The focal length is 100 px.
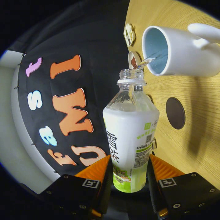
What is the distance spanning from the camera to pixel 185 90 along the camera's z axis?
0.20m

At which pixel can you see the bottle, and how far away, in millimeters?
(130, 134), 82 millimeters

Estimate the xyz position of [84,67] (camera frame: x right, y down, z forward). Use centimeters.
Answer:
(-20.3, -36.0, 67.8)

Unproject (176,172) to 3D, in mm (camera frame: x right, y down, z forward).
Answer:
(68, 79, 70)

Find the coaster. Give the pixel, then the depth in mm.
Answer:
[175, 113], 266 mm

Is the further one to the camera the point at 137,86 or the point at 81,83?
the point at 81,83

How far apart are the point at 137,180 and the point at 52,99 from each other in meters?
0.85

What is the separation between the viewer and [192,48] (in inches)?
2.62

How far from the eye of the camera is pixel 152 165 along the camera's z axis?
0.322 ft

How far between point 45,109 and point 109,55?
0.73 meters

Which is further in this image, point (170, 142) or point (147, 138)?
point (170, 142)

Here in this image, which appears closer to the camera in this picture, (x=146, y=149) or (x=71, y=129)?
(x=146, y=149)

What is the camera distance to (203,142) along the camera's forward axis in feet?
0.51

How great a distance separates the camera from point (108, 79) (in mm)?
672

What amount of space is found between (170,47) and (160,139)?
1.443ft

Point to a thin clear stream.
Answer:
[149, 58]

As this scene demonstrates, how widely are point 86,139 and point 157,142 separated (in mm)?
549

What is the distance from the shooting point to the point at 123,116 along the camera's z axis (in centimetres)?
7.9

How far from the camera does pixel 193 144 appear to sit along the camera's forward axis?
19.5 cm

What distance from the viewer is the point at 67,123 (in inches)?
29.62

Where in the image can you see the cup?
(182, 51)
